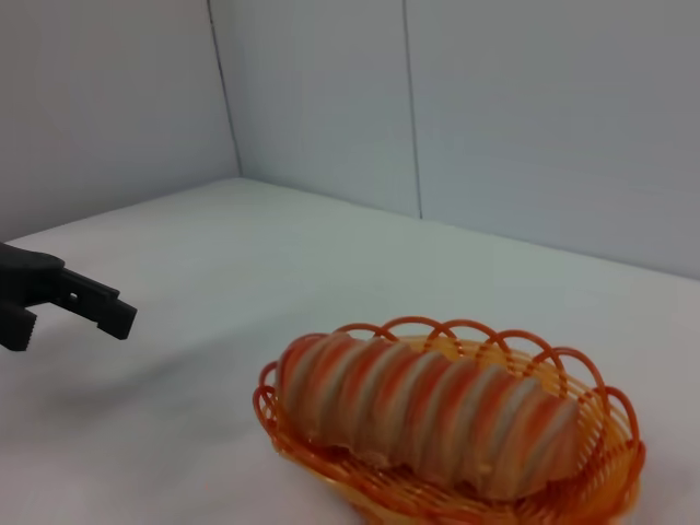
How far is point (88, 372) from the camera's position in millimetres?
473

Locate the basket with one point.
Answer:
[596,481]

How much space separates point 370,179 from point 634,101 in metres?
0.329

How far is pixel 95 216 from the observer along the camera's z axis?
881mm

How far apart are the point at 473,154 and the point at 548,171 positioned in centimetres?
8.2

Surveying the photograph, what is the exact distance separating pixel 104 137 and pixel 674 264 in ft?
2.271

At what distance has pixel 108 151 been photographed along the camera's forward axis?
0.873 metres

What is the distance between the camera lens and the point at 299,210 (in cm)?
78.4

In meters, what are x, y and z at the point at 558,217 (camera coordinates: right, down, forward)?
(0.171, -0.040, 0.565)

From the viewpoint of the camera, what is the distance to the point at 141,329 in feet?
1.737

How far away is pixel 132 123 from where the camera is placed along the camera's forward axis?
34.73 inches

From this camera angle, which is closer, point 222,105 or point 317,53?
point 317,53

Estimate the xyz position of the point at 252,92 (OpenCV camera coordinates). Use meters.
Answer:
(-0.140, -0.229, 0.887)

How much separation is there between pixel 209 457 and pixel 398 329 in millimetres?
164

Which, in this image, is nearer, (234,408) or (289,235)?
(234,408)

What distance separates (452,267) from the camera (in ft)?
1.846

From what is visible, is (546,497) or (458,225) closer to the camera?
(546,497)

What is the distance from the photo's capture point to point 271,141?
2.914 ft
